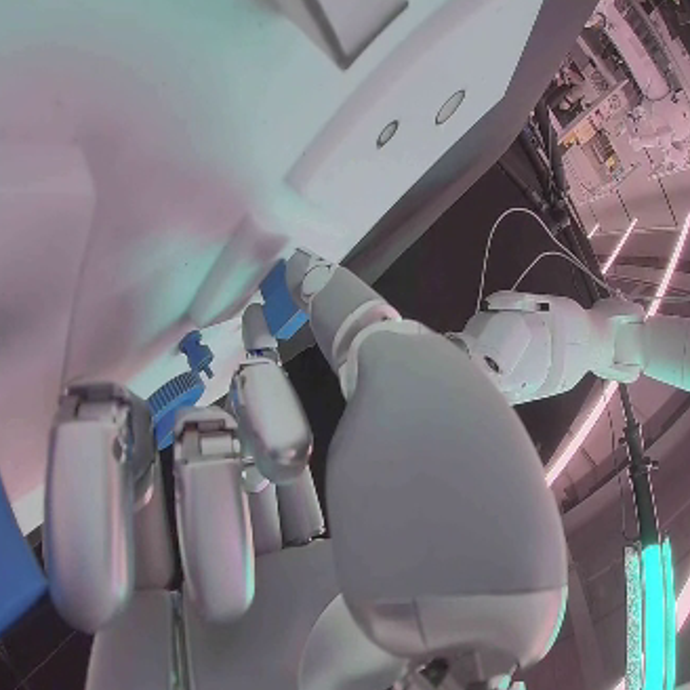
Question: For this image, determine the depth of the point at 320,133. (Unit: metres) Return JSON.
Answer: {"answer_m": 0.093}

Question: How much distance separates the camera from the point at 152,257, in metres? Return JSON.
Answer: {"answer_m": 0.074}

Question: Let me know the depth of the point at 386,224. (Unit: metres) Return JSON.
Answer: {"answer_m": 0.286}

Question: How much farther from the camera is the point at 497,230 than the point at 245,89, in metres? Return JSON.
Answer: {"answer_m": 0.543}

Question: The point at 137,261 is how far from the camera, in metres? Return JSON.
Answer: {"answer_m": 0.070}

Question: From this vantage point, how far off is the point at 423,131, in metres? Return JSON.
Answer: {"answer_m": 0.135}

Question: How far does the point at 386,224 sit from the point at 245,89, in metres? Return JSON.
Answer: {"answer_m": 0.244}

